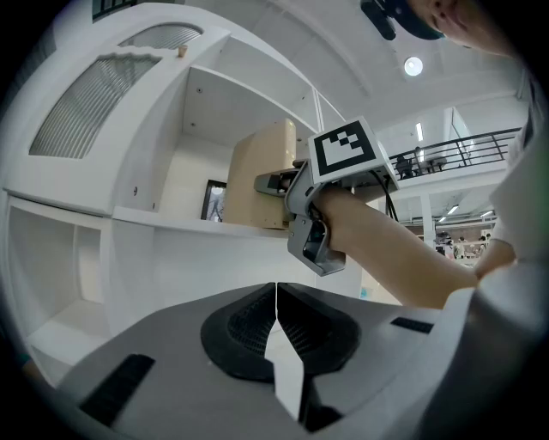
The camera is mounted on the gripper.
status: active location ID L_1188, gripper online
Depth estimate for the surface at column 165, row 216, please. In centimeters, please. 13.1 cm
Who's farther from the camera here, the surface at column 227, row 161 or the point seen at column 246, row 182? The surface at column 227, row 161
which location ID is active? L_1188
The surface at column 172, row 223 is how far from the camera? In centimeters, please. 13.5 cm
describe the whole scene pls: A white cabinet with open shelves and a ribbed-panel door fills the left side, and a person's arm reaches in from the right with a gripper on a tan boxy object. The dark jaws of the camera's own gripper are at the bottom. Behind is a bright, high-ceilinged indoor space with an upper level and a dark railing.
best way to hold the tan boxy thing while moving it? Grip opposite sides firmly, keep it level.
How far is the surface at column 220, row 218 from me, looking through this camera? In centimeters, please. 36.9 cm
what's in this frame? A fisheye wrist view of a person using a hand-held gripper with a square marker on it to hold a tan box-like object at a white cabinet shelf.
